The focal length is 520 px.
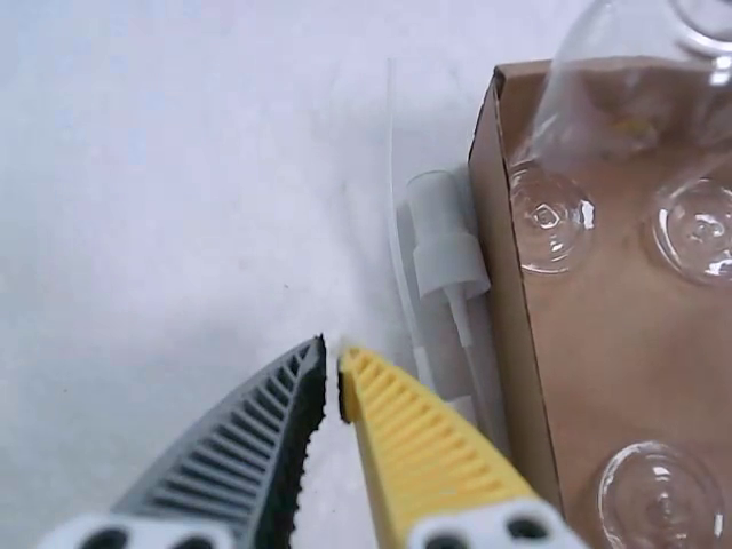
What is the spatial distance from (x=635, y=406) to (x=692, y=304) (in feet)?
0.135

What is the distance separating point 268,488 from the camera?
0.272ft

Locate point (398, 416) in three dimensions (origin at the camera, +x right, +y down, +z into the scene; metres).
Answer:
(0.007, 0.028, 0.104)

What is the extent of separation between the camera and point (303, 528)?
156mm

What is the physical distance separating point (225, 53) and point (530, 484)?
0.192m

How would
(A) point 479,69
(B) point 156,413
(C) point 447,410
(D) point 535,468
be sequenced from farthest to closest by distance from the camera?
(A) point 479,69 > (B) point 156,413 > (D) point 535,468 > (C) point 447,410

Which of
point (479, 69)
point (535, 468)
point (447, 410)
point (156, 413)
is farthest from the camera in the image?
point (479, 69)

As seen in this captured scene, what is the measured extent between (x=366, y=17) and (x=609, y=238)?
131mm

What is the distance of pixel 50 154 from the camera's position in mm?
199

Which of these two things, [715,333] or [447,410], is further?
[715,333]

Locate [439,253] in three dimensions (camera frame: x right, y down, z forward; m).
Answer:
(0.023, -0.007, 0.164)

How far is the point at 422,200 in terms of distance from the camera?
0.172 metres

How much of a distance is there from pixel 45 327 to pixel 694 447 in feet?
0.706

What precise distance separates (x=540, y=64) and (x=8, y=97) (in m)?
0.202

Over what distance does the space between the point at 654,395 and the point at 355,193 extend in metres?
0.120

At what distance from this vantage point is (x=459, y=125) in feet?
0.653

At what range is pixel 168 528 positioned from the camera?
72 mm

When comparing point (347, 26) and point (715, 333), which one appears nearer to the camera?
point (715, 333)

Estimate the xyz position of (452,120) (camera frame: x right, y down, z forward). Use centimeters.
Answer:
(3.3, -6.0, 20.0)

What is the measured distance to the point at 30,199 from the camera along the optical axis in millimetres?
193

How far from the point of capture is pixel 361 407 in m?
0.109

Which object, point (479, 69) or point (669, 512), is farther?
point (479, 69)

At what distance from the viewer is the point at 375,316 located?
17.6cm
